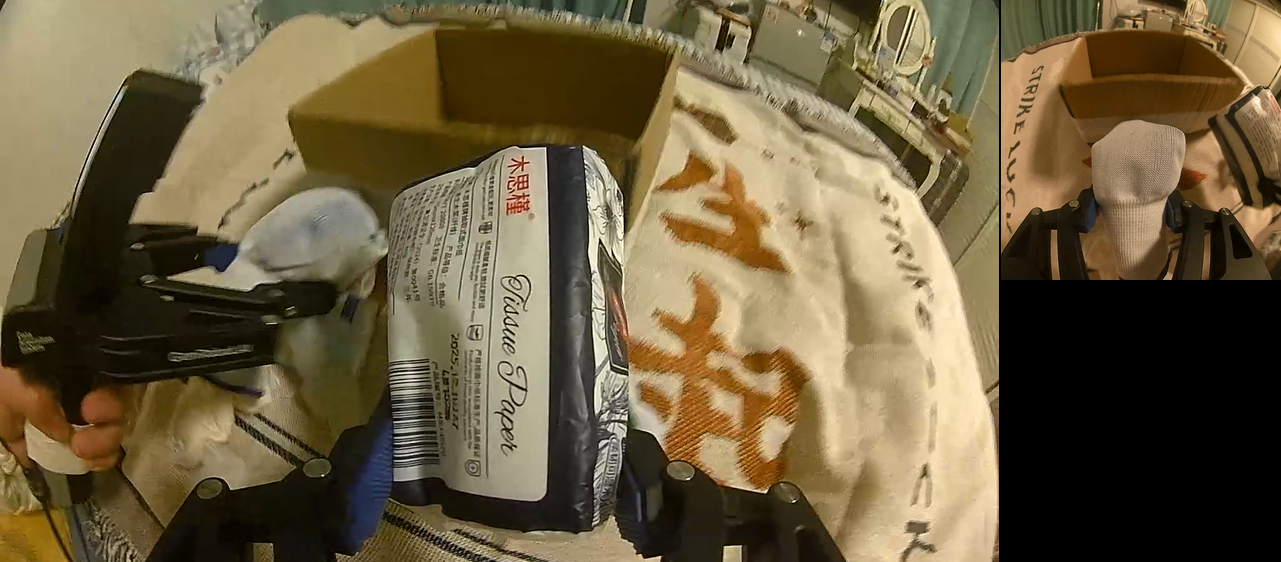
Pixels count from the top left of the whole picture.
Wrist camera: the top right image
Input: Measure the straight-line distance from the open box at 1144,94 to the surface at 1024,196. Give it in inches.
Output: roughly 8.4 inches
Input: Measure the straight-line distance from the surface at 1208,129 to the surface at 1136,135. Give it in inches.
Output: roughly 6.4 inches
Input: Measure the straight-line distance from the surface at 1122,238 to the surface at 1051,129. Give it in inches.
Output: roughly 8.3 inches
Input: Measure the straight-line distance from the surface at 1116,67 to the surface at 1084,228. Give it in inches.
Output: roughly 11.4 inches
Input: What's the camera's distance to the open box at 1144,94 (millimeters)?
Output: That's 111 millimeters.
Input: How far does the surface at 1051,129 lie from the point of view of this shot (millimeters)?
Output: Estimated at 195 millimeters.
